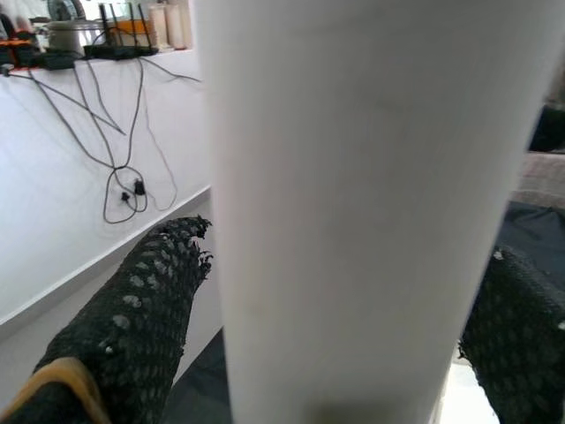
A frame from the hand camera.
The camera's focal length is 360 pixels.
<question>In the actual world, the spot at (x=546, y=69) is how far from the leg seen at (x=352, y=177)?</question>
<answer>Roughly 24 millimetres.</answer>
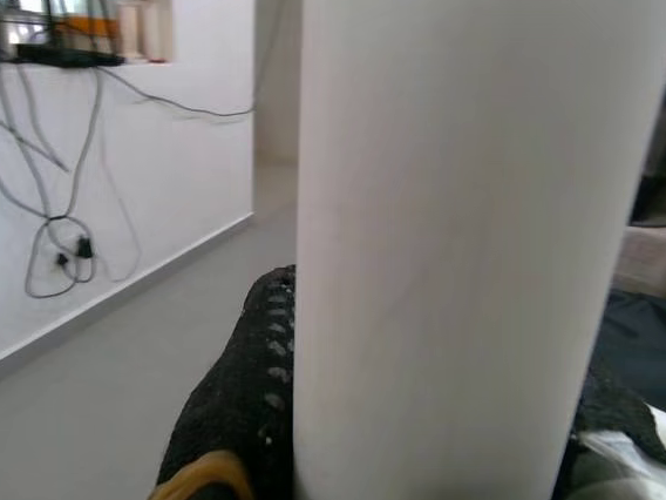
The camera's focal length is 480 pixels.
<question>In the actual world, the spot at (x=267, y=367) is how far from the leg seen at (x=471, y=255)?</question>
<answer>Roughly 31 millimetres.</answer>
